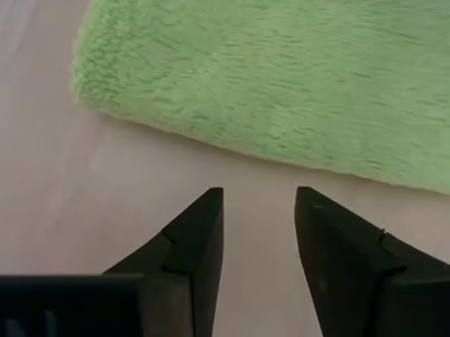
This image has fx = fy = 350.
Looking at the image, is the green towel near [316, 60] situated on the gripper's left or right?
right
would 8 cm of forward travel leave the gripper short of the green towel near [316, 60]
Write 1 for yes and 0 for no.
0
